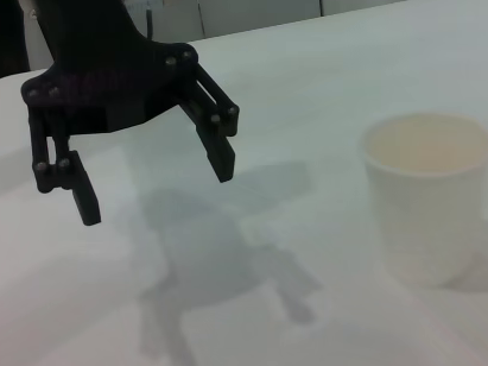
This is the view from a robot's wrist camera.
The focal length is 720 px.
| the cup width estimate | 5.9 centimetres |
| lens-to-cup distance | 42.8 centimetres |
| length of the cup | 10.1 centimetres |
